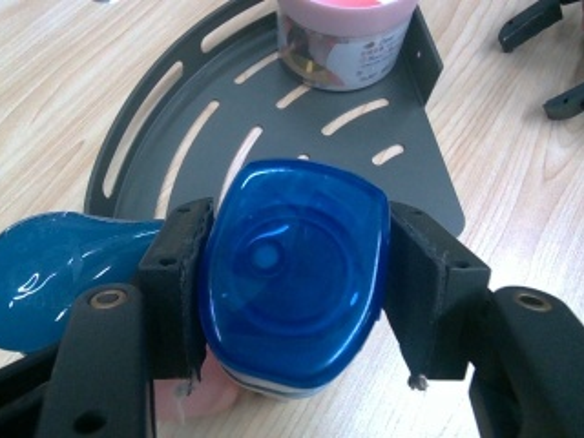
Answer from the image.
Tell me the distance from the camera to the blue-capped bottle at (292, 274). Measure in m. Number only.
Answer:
0.088
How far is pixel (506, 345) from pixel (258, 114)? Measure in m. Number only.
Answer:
0.246
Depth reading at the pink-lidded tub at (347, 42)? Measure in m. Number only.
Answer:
0.253
